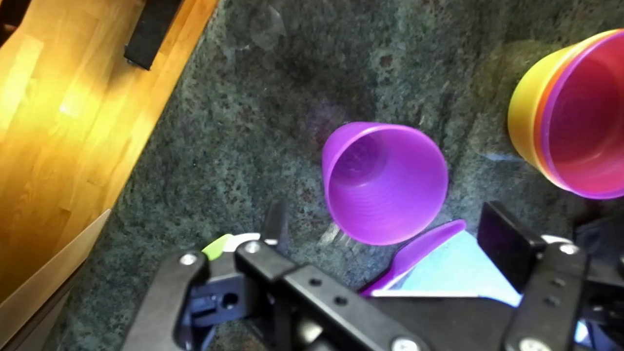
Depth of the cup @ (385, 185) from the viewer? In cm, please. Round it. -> 29
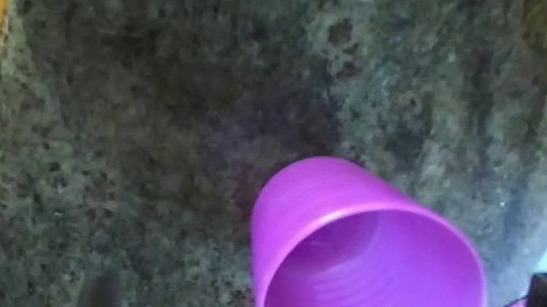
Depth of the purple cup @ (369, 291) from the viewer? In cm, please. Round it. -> 31
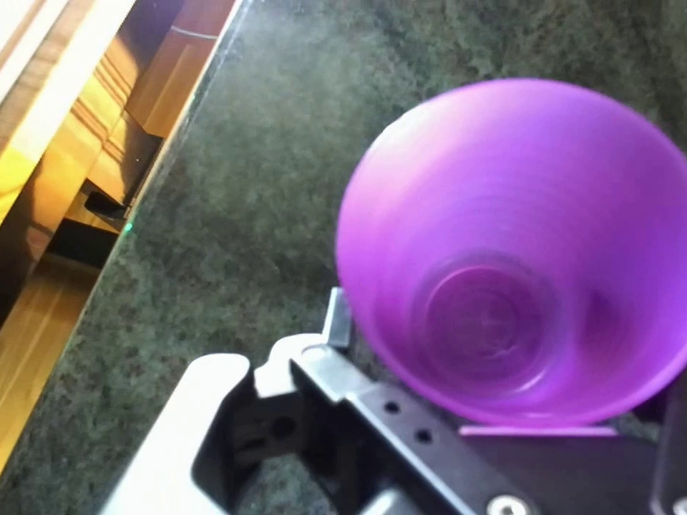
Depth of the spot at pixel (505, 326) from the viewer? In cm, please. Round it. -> 17
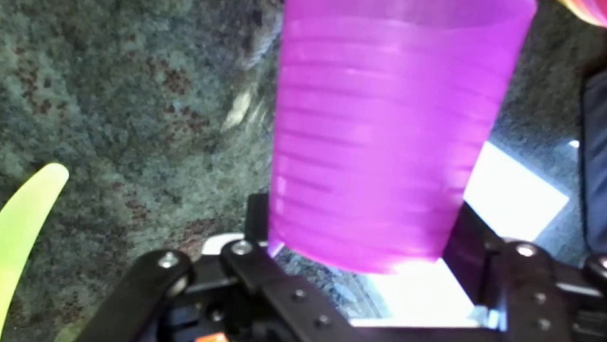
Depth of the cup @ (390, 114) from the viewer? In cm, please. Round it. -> 12
